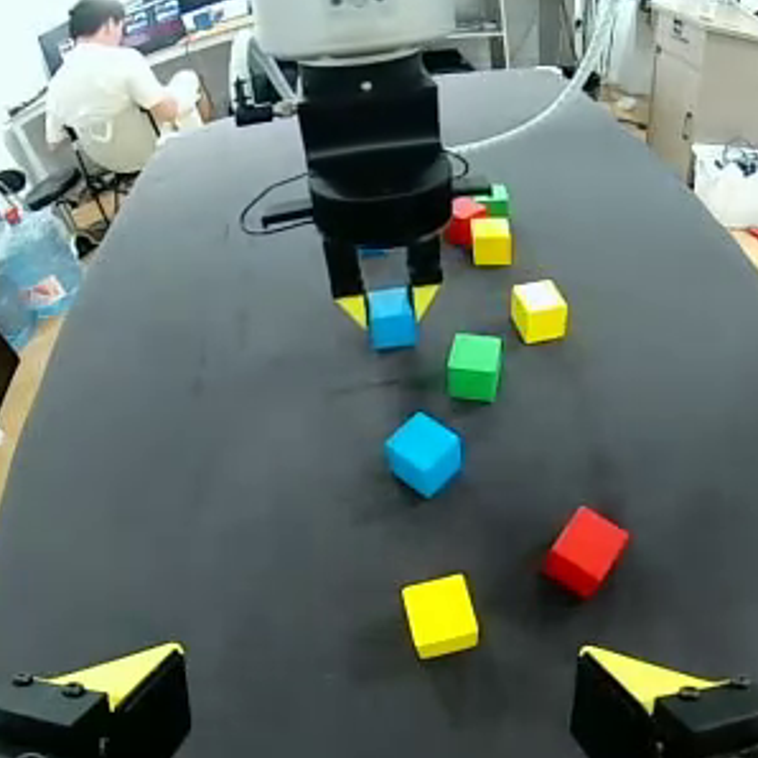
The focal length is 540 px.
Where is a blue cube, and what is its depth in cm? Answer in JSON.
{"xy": [423, 448], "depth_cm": 29.4}
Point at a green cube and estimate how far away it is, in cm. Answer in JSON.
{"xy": [474, 357], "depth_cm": 32.5}
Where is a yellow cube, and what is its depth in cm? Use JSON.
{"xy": [441, 614], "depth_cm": 24.2}
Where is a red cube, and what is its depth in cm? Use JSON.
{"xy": [593, 543], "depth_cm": 24.8}
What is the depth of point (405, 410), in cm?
34.7
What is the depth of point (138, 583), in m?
0.306
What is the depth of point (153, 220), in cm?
57.5
